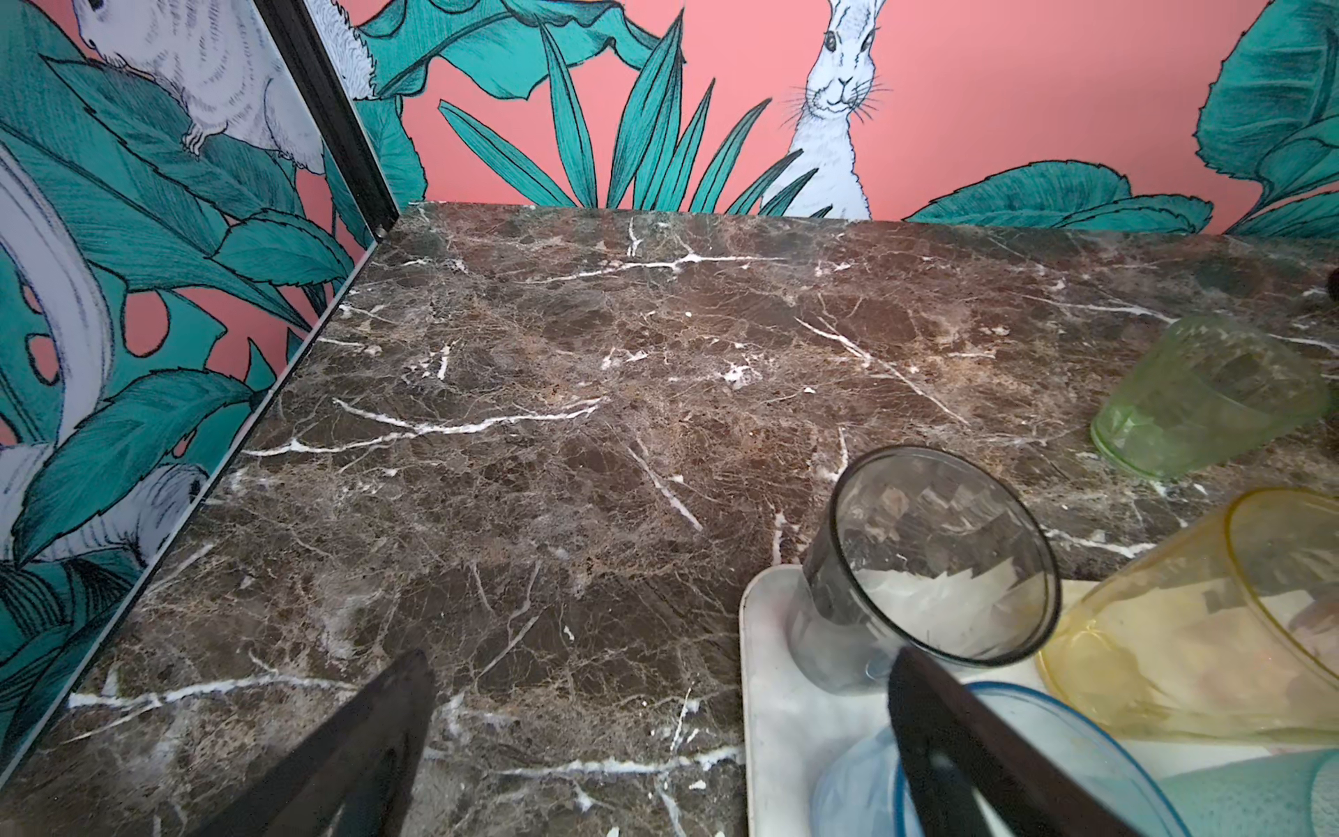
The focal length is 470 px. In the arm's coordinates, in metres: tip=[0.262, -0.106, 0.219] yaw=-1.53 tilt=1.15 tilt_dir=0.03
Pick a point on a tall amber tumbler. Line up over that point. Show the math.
Tall amber tumbler: pixel (1197, 646)
Spot straight below the gripper: (641, 766)
Error right in the picture ≈ 0.227 m
Error up in the picture ≈ 0.028 m
Picture right, in the arm's axes = (cos(yaw), sin(yaw)) = (cos(-1.53), sin(-1.53)) = (0.041, -0.999)
Picture up, in the arm's axes = (-sin(yaw), cos(yaw)) = (0.999, 0.041)
Move = error right · picture right + error up · picture up = 0.227 · (0.041, -0.999) + 0.028 · (0.999, 0.041) = (0.037, -0.226) m
New position = tip + move = (0.262, -0.106) + (0.037, -0.226) = (0.299, -0.332) m
Distance to move = √(0.037² + (-0.226)²) = 0.229 m
Lined up to begin with (within 0.02 m)? 0.229 ≥ 0.02, so no
